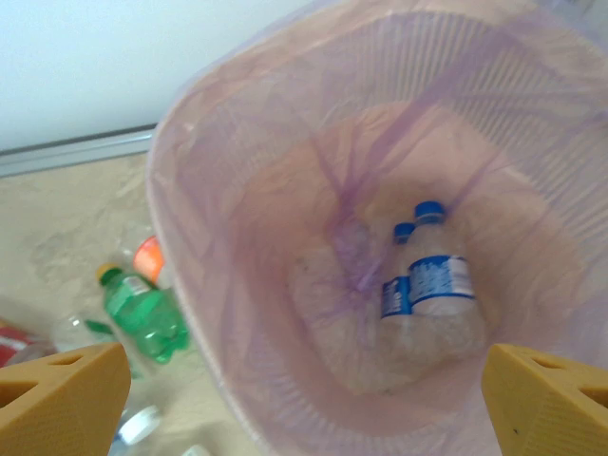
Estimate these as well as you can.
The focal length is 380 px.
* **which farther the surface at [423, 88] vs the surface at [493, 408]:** The surface at [423, 88].
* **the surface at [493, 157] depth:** 296 mm.
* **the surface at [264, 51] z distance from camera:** 229 mm.
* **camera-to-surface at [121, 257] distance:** 518 mm.
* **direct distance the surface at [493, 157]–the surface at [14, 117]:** 728 mm.
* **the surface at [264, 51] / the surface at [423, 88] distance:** 140 mm.
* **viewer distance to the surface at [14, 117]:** 625 mm.
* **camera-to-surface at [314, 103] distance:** 285 mm.
